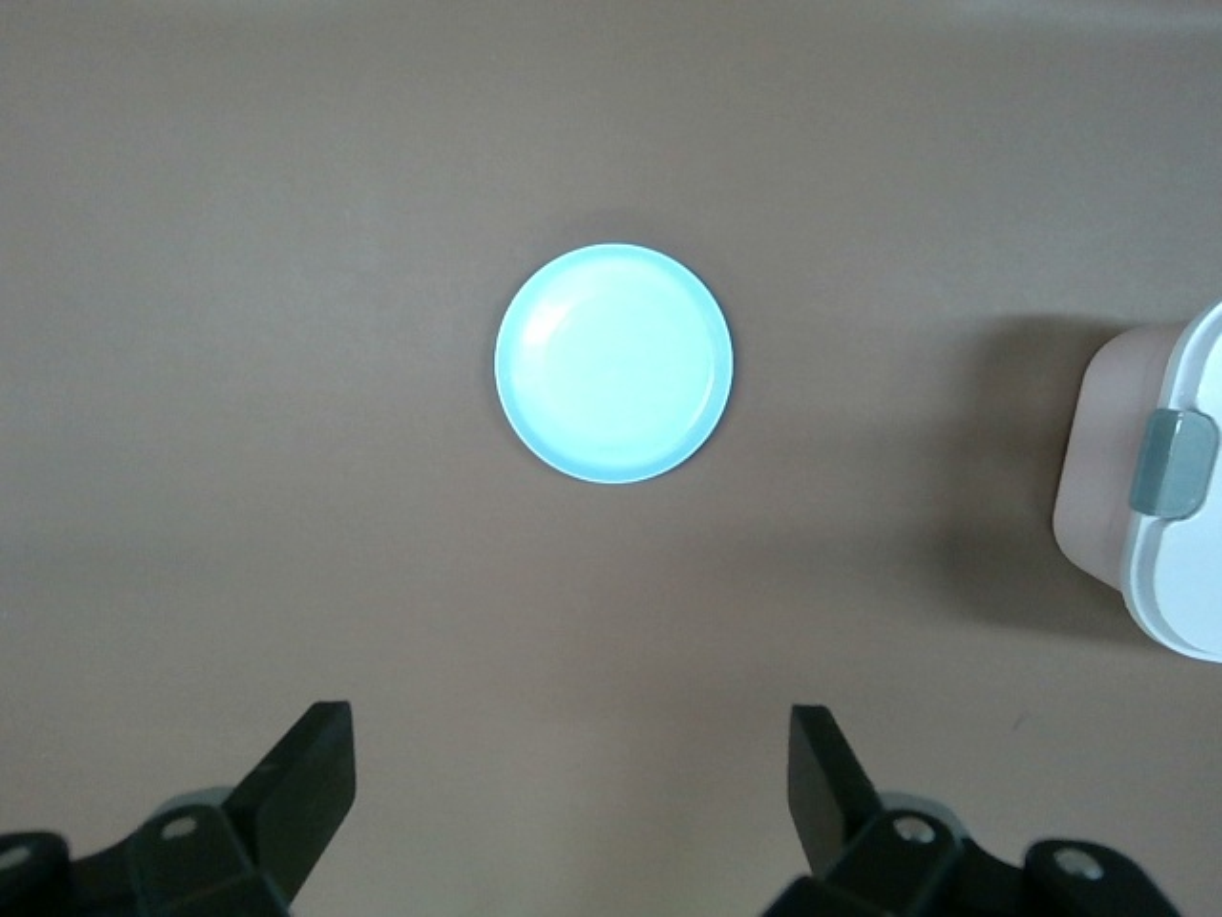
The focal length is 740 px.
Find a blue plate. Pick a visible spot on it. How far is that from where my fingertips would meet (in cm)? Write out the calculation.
Where the fingertips would meet: pixel (570, 746), depth ≈ 16.4 cm
Blue plate: pixel (613, 342), depth ≈ 58.3 cm
Ahead = object depth - fingertip depth = 58.3 - 16.4 = 41.9 cm
Right of the fingertips ≈ 0.8 cm
Down from the fingertips ≈ -15.9 cm
Total distance = sqrt(ahead^2 + right^2 + down^2) = sqrt(41.9^2 + 0.8^2 + (-15.9)^2) = 44.8 cm
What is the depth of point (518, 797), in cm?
64.7
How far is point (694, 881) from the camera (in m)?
0.65
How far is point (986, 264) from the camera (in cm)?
57.5
